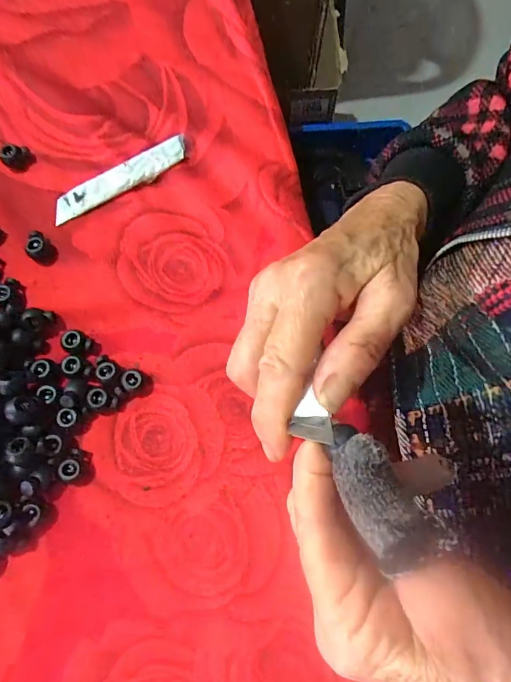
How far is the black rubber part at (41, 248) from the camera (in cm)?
26.5
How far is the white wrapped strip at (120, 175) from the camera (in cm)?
28.3
